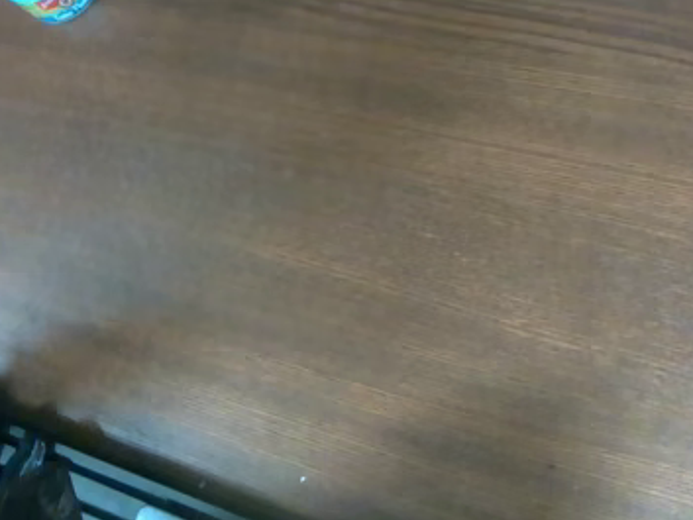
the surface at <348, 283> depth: 0.401 metres
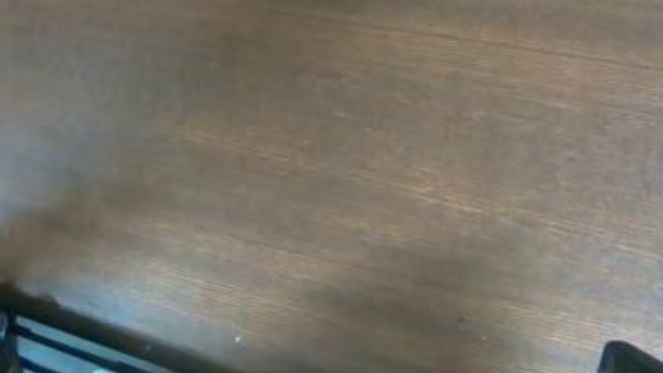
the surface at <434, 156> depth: 0.368 metres
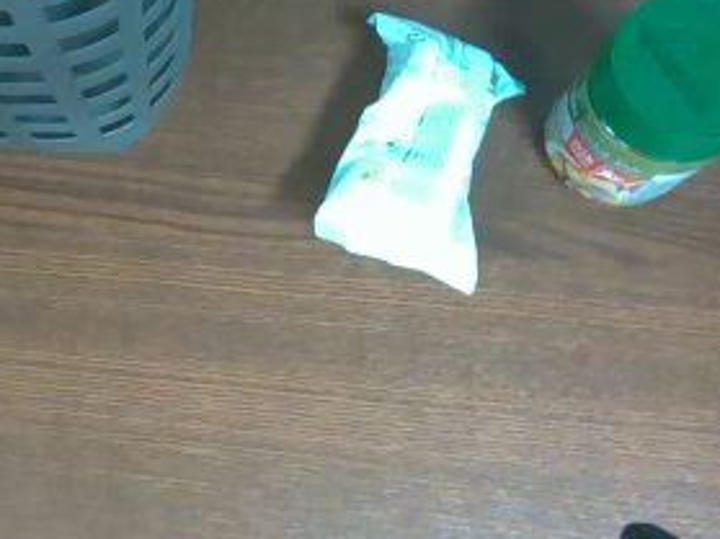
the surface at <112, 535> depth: 0.361 metres
